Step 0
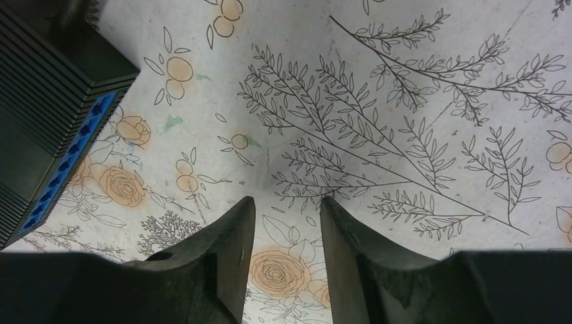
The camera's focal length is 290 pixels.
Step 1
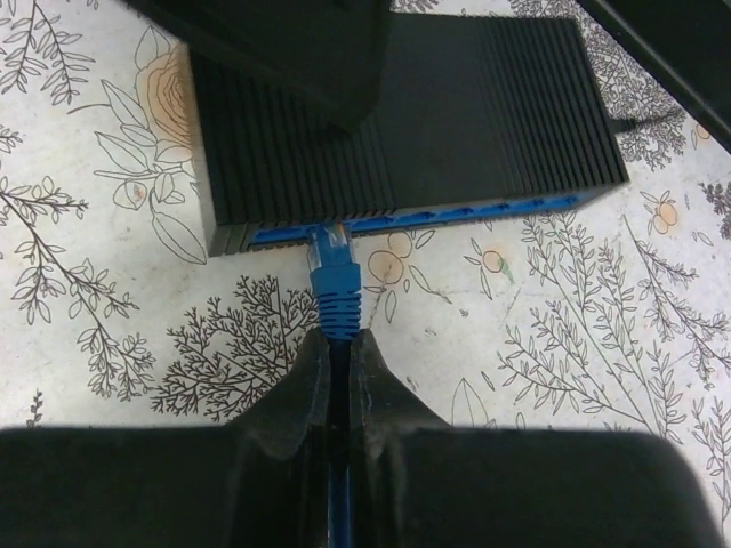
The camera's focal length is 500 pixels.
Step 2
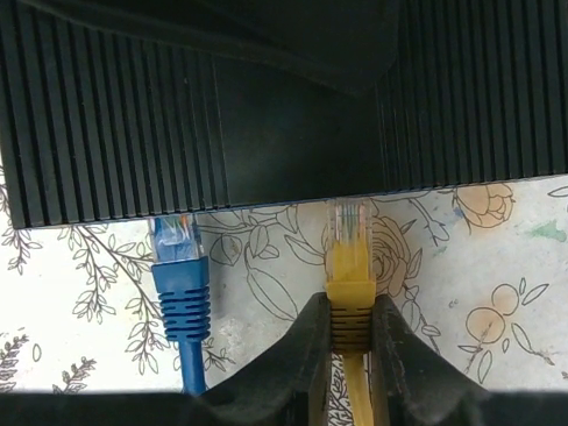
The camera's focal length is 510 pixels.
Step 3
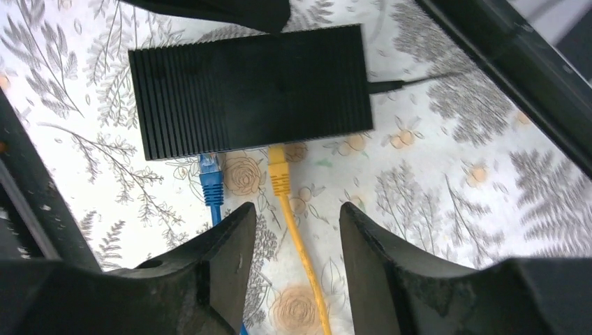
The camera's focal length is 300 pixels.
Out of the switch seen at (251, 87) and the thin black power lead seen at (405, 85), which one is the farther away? The thin black power lead.
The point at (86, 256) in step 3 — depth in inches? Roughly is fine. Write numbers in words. Eight inches.
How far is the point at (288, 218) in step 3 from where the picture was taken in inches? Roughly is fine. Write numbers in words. Eight inches.
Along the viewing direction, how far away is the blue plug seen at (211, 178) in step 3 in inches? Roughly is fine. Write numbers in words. Seven inches.
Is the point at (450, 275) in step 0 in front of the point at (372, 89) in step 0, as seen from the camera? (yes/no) Yes.
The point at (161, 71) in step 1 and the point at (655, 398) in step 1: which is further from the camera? The point at (655, 398) in step 1.
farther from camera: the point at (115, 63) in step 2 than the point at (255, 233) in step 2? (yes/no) No.
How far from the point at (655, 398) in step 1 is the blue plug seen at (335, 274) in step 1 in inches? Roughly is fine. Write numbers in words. Six inches.
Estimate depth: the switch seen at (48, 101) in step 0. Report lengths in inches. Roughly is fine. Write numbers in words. Five inches.
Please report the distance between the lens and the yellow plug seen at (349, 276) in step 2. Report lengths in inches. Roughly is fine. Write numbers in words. Five inches.
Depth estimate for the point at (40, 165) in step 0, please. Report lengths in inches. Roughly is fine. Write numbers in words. Five inches.
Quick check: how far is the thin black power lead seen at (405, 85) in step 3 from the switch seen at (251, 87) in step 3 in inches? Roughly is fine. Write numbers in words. Four inches.
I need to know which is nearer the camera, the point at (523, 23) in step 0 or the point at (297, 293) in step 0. The point at (523, 23) in step 0.
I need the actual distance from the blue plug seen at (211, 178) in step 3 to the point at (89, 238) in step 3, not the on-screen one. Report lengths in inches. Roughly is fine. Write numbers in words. Four inches.
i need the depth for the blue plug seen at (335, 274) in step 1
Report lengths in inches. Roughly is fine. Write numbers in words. Five inches.
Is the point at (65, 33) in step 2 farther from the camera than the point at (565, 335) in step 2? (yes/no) No.
